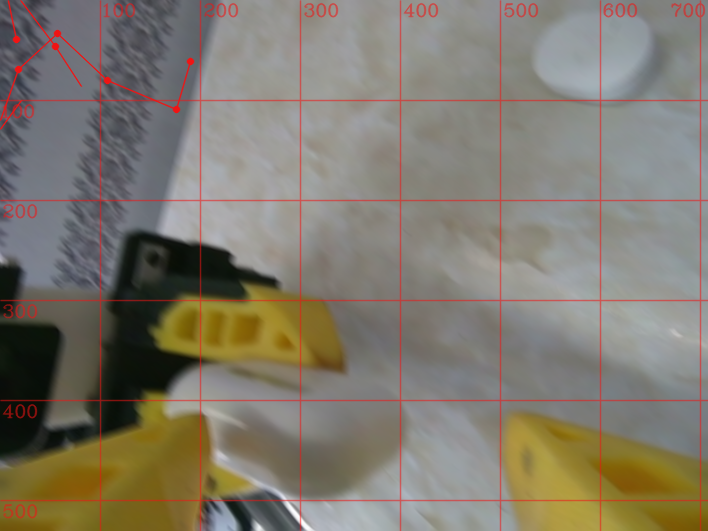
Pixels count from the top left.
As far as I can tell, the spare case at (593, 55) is twenty-three centimetres from the camera.
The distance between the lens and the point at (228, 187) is fifty-one centimetres.
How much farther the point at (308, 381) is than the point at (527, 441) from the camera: three centimetres.
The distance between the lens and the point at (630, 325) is twenty-two centimetres.
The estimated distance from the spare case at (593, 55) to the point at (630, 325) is fourteen centimetres.
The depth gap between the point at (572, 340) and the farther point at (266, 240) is twenty-one centimetres.
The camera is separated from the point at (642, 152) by twenty-three centimetres.
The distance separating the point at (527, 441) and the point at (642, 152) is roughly twenty-one centimetres.
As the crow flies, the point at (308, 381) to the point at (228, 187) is forty-four centimetres.
